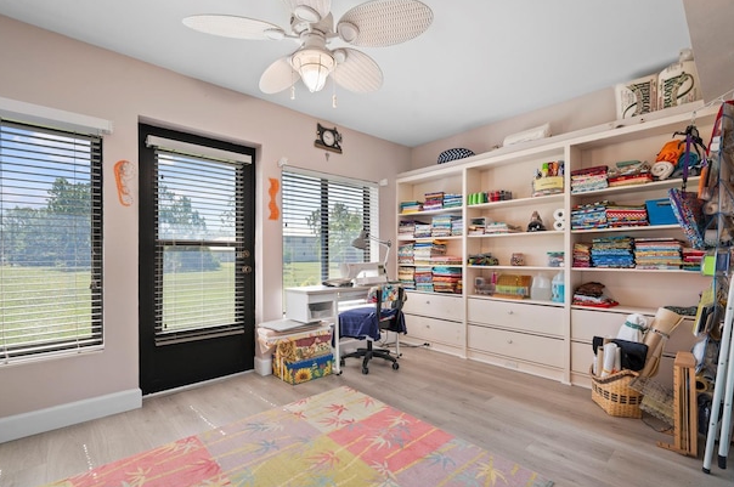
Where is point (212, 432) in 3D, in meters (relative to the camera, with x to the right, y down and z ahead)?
(-1.00, 1.22, 2.18)

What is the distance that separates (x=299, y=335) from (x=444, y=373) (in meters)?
1.43

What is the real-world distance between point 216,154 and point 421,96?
6.50ft

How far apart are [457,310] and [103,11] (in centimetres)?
388

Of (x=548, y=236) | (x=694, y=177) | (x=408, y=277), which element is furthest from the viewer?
(x=408, y=277)

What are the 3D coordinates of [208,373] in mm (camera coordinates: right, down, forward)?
(-1437, 1176, 3070)

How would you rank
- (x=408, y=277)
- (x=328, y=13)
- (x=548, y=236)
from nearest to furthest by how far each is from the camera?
(x=328, y=13) < (x=548, y=236) < (x=408, y=277)

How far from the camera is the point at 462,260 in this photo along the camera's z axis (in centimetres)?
396

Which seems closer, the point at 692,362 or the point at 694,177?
the point at 692,362

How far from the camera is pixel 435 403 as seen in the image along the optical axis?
8.73ft

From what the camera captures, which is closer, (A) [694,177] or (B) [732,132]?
(B) [732,132]

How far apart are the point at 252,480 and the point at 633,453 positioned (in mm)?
2138

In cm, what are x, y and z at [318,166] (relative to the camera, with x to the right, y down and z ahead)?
(-54, -85, 381)

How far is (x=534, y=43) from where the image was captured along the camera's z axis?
95.9 inches

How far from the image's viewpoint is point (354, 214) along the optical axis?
14.0ft

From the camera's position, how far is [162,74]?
8.93ft

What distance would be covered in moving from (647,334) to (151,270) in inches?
152

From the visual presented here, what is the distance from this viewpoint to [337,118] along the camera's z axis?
379 cm

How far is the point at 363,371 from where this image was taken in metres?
3.28

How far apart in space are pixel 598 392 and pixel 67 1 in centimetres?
440

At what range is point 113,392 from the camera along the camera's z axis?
97.2 inches

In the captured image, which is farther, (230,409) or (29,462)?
(230,409)

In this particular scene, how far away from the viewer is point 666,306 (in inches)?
110
